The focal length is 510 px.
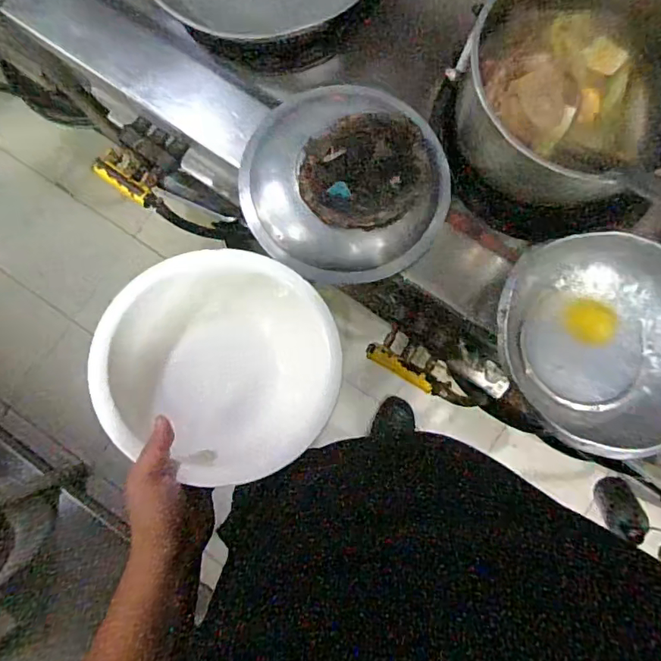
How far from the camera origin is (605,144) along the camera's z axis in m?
0.662

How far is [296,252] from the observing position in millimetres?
716

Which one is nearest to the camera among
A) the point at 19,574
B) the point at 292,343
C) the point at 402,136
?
the point at 292,343

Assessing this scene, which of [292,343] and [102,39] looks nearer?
[292,343]

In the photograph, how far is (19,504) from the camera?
1079 mm

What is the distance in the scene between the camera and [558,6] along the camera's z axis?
0.644 m

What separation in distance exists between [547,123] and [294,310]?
1.228 ft

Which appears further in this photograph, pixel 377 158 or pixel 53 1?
pixel 53 1

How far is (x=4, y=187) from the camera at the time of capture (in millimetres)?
1390

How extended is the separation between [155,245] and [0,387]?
585 millimetres

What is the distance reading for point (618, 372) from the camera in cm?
69.3

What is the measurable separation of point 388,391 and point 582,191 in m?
0.888

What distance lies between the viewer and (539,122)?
0.591 metres

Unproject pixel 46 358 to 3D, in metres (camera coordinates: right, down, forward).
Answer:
(-0.852, 0.080, 1.503)

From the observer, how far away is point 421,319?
0.740 metres

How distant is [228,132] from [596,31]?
51.5 centimetres

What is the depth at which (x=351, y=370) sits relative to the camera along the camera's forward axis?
4.616 ft

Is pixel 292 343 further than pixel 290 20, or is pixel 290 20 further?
pixel 290 20

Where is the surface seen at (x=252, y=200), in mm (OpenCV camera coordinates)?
(-111, -185, 696)

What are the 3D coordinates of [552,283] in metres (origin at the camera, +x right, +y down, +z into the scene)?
(0.303, -0.067, 0.695)

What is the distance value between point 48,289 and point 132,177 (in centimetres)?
90.8

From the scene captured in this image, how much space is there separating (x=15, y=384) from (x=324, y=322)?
125.2 cm

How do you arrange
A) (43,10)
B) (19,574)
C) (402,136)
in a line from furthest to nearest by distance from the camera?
(19,574), (43,10), (402,136)
